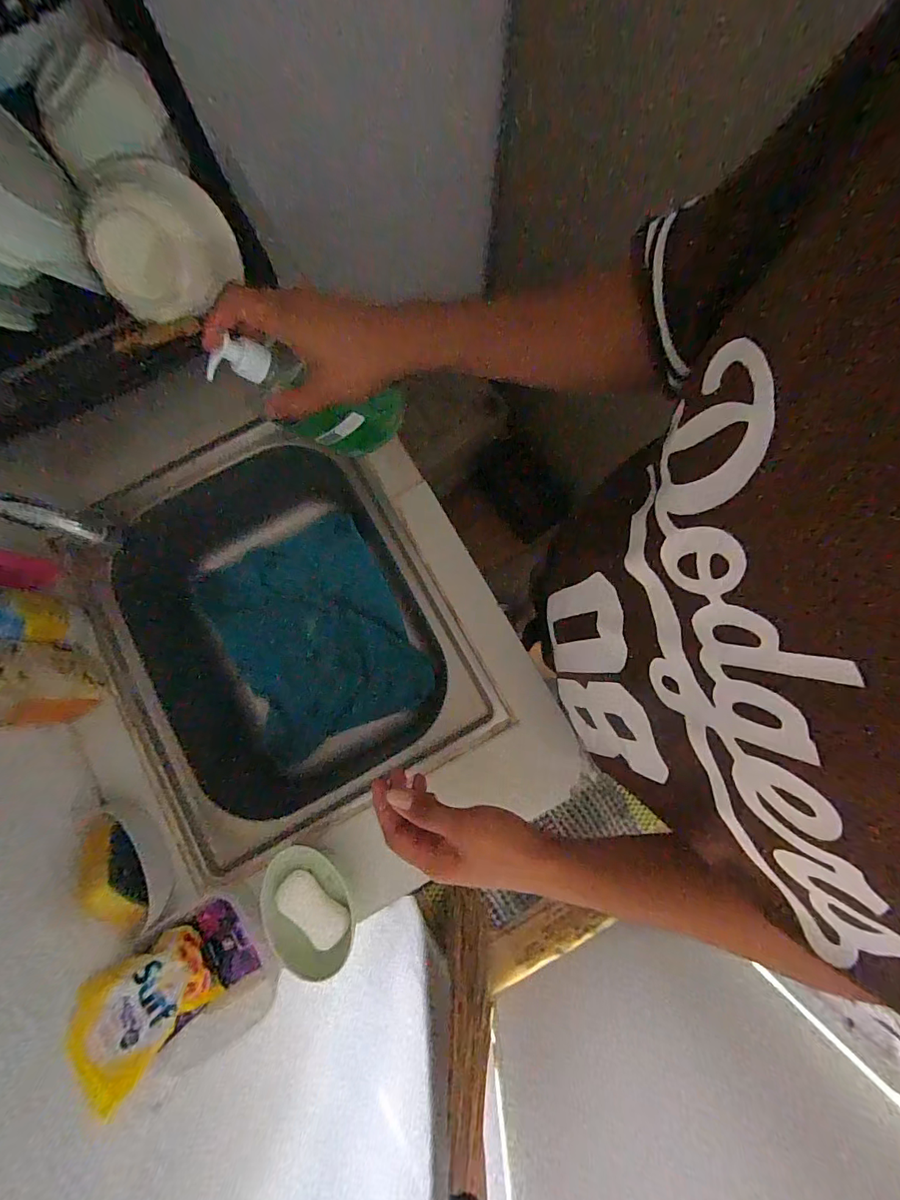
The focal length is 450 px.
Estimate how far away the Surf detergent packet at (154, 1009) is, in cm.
43.7
